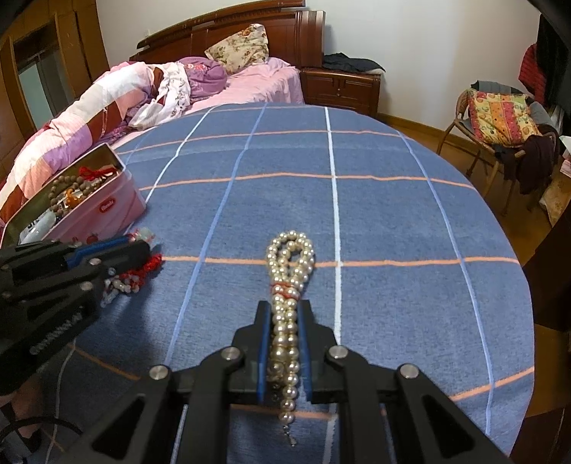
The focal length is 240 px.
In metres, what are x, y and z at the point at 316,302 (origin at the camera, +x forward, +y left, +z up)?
(0.128, -0.018, -0.039)

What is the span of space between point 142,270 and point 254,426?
0.12 metres

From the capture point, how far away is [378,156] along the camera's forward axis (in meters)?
0.22

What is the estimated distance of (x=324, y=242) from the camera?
0.16 meters

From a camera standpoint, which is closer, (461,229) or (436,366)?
(436,366)

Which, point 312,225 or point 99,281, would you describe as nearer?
point 99,281

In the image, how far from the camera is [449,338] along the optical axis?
9.9cm

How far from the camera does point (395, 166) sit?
205 millimetres

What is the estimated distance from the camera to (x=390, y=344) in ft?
0.34

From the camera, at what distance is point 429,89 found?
1341 mm

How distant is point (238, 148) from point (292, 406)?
0.24 meters

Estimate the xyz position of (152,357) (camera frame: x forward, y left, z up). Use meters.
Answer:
(0.107, 0.079, -0.073)

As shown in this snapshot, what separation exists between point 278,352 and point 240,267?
64 millimetres

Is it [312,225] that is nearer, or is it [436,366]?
[436,366]

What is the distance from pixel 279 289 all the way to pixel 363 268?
0.178 ft

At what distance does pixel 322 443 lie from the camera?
0.07 m

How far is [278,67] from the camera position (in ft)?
4.25
